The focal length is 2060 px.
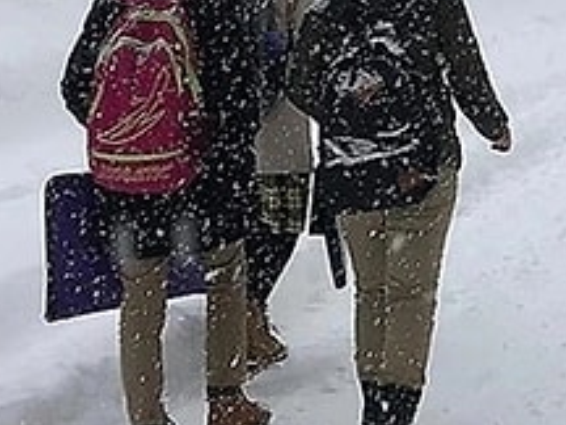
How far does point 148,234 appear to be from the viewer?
6.11 meters

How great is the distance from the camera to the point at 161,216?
6103 millimetres

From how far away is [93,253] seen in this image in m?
6.29

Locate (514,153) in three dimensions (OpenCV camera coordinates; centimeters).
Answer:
(125, -32, 1113)

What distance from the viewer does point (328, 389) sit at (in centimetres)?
716

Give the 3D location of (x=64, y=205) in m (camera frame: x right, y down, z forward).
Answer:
(-0.66, -0.02, 6.24)

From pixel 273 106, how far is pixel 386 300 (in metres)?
0.80

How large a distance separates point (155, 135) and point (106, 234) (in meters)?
0.37

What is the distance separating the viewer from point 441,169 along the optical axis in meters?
6.04

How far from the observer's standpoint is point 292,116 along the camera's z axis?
6.79 metres

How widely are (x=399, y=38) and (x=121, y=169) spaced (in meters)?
0.90

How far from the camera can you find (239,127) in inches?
244

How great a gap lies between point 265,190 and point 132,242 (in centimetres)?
78

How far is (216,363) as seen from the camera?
6.54 m

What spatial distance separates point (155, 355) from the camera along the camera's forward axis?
6.22 meters

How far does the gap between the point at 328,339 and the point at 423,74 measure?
2.03 meters

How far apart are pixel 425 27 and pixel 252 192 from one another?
0.94 m

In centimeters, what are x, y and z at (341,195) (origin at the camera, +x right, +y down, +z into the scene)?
(17, -5, 607)
